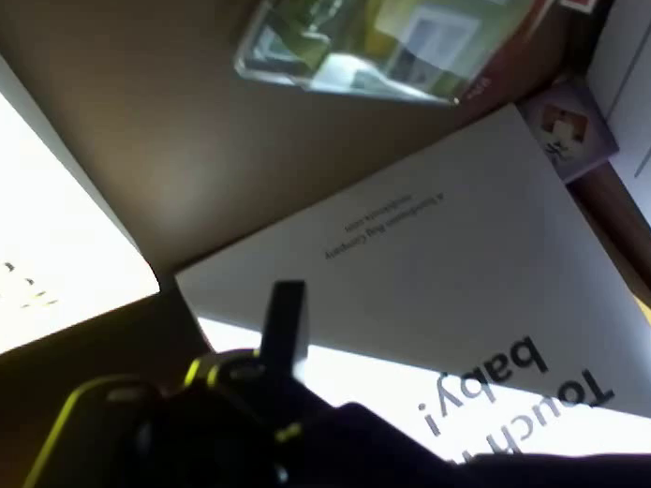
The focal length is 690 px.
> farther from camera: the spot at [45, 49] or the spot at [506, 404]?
The spot at [506, 404].
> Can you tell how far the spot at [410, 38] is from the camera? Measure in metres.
Roughly 0.26 m.
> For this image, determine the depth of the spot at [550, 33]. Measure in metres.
Roughly 0.38 m.
